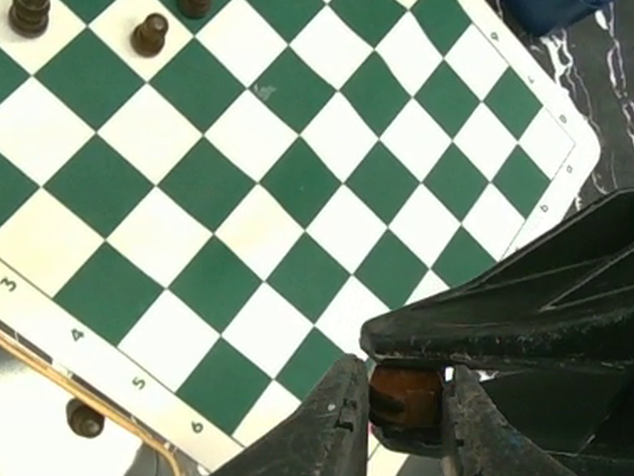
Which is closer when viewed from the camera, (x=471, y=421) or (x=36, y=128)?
(x=471, y=421)

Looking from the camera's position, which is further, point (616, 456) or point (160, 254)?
point (160, 254)

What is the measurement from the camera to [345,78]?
1.406 feet

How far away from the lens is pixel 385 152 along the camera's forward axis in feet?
1.42

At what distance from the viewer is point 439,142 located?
1.478 feet

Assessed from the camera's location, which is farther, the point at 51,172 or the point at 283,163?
the point at 283,163

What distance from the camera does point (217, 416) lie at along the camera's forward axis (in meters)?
0.38

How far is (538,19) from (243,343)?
28.8 centimetres

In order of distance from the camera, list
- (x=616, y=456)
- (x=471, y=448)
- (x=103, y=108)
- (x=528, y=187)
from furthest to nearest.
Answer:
(x=528, y=187) > (x=103, y=108) > (x=616, y=456) > (x=471, y=448)

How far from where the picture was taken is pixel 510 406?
15.5cm

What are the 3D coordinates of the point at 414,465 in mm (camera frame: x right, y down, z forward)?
(58, 134, 418)

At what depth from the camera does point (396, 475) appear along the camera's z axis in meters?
0.41

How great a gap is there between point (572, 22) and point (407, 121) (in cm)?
13.8

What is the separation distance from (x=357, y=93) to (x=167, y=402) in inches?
7.95

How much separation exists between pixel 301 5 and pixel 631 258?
317mm

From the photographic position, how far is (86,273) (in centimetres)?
36.3

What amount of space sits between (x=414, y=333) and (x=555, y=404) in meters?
0.04

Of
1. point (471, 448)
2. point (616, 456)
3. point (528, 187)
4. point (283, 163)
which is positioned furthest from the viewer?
point (528, 187)

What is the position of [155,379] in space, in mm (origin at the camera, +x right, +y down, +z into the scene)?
(-78, 70, 367)

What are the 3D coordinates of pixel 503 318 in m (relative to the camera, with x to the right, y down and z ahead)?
(0.038, 0.016, 0.143)

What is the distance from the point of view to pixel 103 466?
0.35 meters

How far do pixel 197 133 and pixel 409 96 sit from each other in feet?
0.43

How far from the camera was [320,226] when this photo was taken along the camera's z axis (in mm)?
412
